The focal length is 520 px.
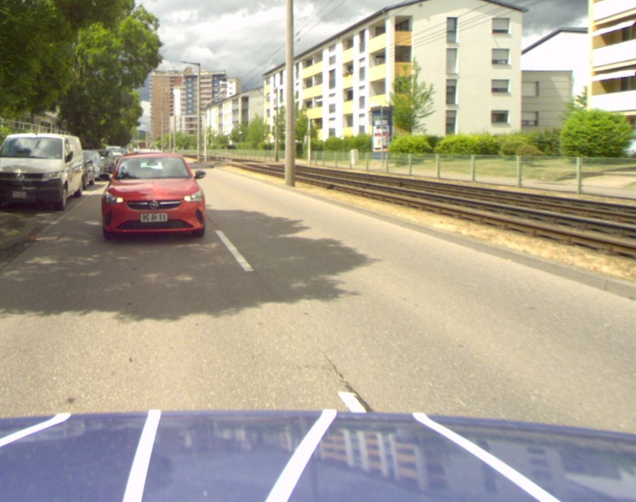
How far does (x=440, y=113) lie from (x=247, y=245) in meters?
44.2

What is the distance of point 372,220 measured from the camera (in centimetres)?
1121

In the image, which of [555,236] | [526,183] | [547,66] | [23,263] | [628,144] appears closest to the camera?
[23,263]

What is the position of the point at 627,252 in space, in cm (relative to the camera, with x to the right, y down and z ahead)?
(412, -11, 922)

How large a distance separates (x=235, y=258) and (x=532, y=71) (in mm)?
52203

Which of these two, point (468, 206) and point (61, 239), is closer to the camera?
point (61, 239)

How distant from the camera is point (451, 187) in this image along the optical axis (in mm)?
22103

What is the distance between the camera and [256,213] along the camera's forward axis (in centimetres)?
1252

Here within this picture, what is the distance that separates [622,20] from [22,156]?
34.0 m

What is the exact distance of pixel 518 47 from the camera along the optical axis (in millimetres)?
50765

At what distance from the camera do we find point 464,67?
49.5m

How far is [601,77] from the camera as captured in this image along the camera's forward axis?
33533 millimetres

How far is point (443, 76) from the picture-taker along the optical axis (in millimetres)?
49009

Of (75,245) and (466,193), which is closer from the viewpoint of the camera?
(75,245)

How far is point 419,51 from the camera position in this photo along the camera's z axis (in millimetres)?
47920

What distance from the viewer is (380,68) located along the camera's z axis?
1934 inches

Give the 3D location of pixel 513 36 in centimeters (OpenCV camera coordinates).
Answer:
(1641, -1918, 5037)

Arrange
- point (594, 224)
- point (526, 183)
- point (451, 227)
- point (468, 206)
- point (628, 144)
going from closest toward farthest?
point (451, 227)
point (594, 224)
point (468, 206)
point (526, 183)
point (628, 144)

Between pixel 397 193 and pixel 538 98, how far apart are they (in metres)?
40.1

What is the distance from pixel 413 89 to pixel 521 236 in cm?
4002

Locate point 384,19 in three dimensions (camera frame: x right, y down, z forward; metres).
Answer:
(5.85, -20.91, 48.01)

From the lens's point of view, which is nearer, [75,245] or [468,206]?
[75,245]

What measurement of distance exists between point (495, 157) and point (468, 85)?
1627cm
